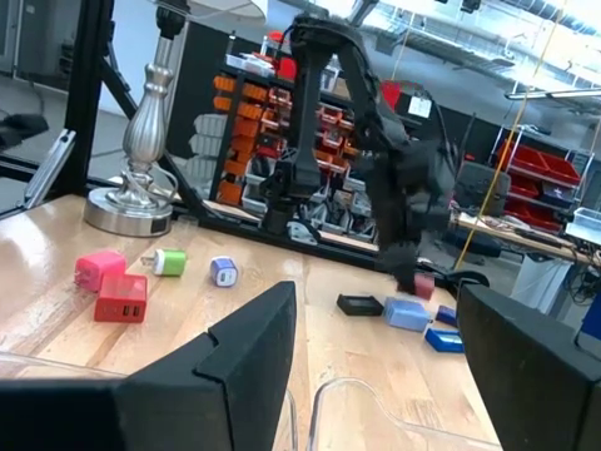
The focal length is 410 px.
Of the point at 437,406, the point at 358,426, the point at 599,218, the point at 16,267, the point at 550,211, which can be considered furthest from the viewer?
the point at 550,211

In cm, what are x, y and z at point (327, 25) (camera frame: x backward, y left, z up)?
(-63.1, -4.3, 31.3)

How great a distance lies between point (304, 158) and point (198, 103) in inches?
91.07

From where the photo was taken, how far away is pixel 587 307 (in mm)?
2770

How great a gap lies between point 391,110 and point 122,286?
420mm

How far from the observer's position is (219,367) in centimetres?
6.2

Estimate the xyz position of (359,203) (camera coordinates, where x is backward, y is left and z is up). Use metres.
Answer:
(-2.236, -0.335, 0.122)

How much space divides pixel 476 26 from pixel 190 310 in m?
4.847

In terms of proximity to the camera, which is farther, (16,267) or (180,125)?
(180,125)

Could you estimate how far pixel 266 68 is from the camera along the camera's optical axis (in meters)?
2.433

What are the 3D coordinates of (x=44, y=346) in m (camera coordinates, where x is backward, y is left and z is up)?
(-0.353, 0.212, -0.101)

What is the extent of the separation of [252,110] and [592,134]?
14.196 feet

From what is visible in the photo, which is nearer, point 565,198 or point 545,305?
point 545,305

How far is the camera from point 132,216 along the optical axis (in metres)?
0.602

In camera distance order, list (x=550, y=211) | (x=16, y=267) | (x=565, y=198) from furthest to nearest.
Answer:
(x=565, y=198) > (x=550, y=211) > (x=16, y=267)

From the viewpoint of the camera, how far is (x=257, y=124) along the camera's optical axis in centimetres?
239.0

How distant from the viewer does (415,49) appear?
4.651 meters

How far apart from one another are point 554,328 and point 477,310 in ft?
0.063

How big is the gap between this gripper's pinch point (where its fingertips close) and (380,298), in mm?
544

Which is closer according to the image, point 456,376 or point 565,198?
point 456,376

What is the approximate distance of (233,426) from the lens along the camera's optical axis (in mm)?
62

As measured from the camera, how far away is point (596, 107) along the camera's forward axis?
175.29 inches

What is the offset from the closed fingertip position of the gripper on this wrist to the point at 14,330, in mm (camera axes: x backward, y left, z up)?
(-255, 262, -70)

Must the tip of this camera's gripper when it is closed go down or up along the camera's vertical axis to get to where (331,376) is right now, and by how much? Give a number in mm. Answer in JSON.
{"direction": "down", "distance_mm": 134}

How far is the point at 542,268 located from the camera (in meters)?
3.060

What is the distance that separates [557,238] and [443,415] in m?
2.482

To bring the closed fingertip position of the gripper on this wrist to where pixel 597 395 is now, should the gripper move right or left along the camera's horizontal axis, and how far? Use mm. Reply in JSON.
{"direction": "right", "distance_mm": 21}
